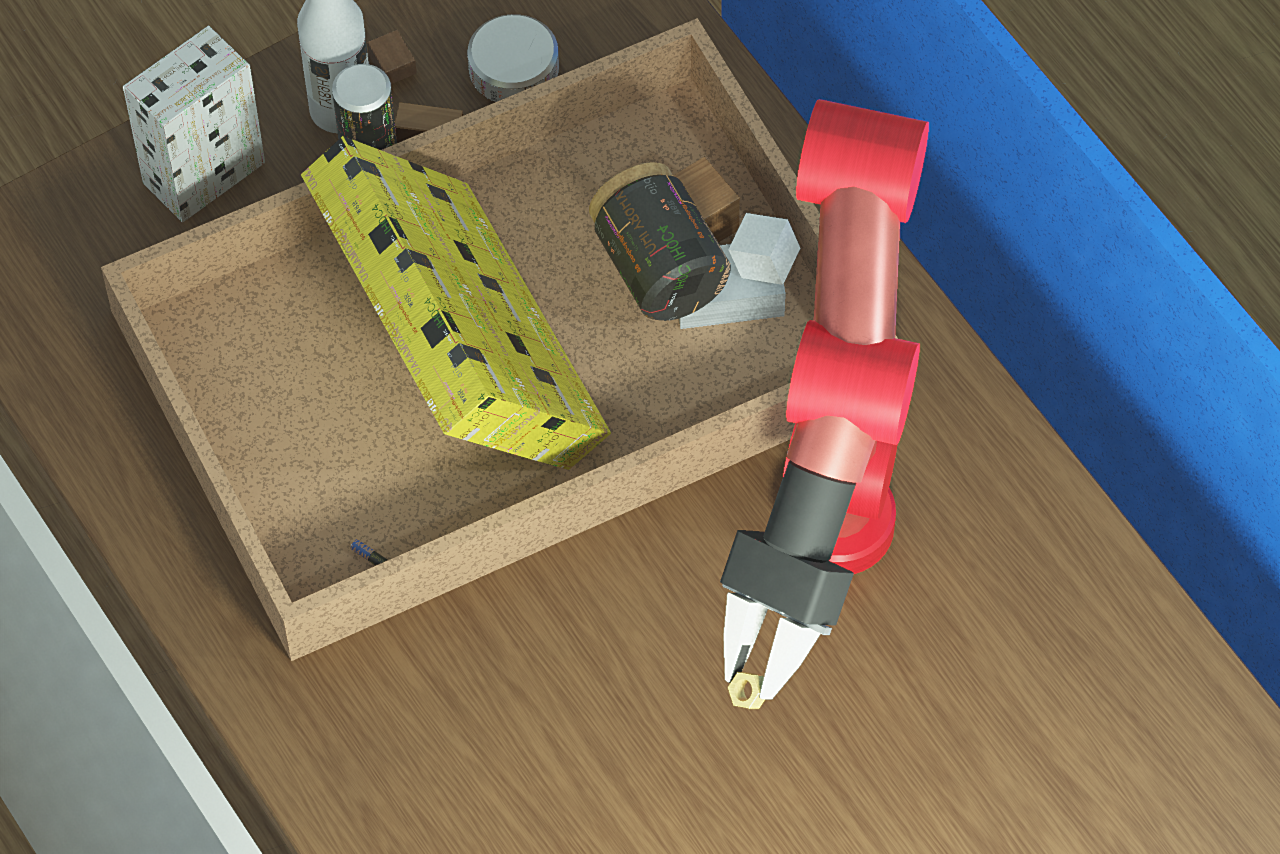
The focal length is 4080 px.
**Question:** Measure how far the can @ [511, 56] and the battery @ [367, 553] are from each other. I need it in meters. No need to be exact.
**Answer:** The straight-line distance between the can @ [511, 56] and the battery @ [367, 553] is 0.5 metres.

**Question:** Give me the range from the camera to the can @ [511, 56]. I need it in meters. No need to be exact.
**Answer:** Looking through the camera, the can @ [511, 56] is about 3.8 metres away.

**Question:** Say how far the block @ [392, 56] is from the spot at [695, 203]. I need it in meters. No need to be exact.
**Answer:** The block @ [392, 56] and the spot at [695, 203] are 0.3 metres apart.

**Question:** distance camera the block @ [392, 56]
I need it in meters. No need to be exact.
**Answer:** The z-distance from the camera to the block @ [392, 56] is 3.8 metres.

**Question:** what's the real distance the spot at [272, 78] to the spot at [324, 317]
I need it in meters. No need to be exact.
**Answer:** Taking depth into account, the spot at [272, 78] and the spot at [324, 317] are 0.3 metres apart.

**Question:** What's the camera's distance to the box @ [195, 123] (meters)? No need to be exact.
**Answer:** Seen from the camera, the box @ [195, 123] lies at a depth of 3.7 metres.

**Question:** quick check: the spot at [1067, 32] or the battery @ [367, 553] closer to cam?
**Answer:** Measured from the camera, the closer of the spot at [1067, 32] and the battery @ [367, 553] is the battery @ [367, 553].

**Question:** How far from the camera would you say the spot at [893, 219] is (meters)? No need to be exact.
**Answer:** In this image, the depth of the spot at [893, 219] is roughly 3.1 metres.

